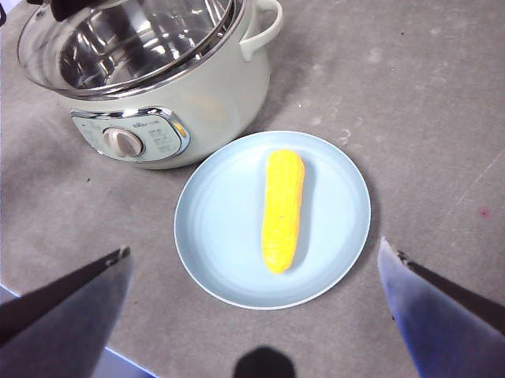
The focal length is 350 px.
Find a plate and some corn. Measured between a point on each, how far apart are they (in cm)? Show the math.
Plate: pixel (230, 235), depth ≈ 37.3 cm
Corn: pixel (283, 208), depth ≈ 34.4 cm
Gap in the image plane ≈ 6.2 cm
Depth gap = 37.3 - 34.4 = 2.9 cm
Distance = √(gap in the image plane² + depth gap²) = √(6.2² + 2.9²) = 6.8 cm
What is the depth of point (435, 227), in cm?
33.8
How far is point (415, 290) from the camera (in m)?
0.11
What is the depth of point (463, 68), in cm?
43.0
